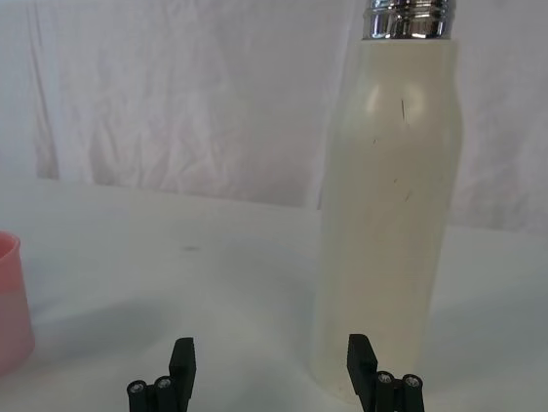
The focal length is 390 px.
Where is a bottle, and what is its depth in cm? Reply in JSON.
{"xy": [395, 142], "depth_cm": 17.1}
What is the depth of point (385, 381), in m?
0.147
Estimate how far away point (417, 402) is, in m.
0.140
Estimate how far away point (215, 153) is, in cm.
62.7
